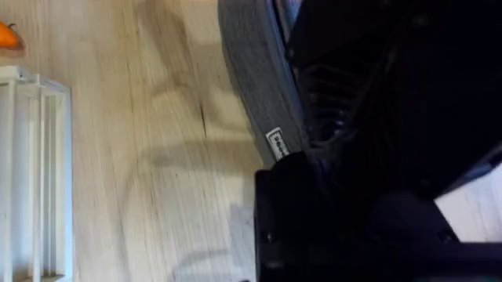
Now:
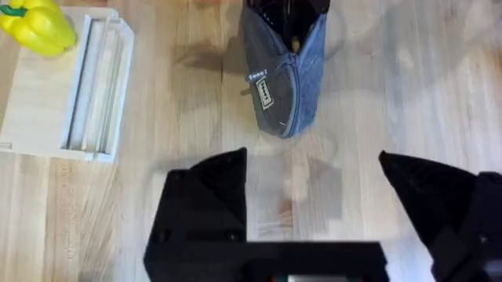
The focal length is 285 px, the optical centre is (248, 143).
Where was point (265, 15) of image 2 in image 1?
moved
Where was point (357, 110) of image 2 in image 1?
hidden
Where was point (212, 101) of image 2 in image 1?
[197, 164]
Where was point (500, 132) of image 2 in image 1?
out of view
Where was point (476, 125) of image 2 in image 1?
out of view
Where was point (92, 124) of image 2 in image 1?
[26, 238]
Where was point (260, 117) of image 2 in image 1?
hidden
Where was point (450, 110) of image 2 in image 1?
out of view
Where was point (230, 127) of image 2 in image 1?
[230, 198]
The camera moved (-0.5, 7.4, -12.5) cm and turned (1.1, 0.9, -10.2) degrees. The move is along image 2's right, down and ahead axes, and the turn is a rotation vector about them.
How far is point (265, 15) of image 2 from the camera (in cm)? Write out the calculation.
Match in image 1: it moved, so can't triangulate
Depth ≈ 31.5 cm
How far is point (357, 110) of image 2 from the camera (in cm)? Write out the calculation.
Match in image 1: hidden, so can't triangulate
Depth ≈ 39.3 cm
